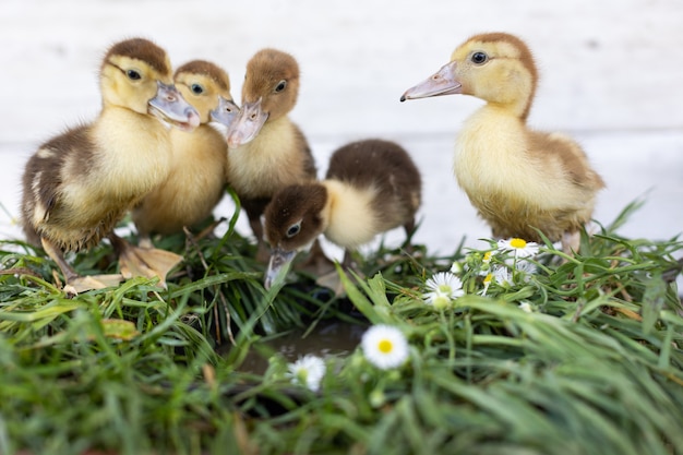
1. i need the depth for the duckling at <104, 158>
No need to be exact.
0.52 meters.
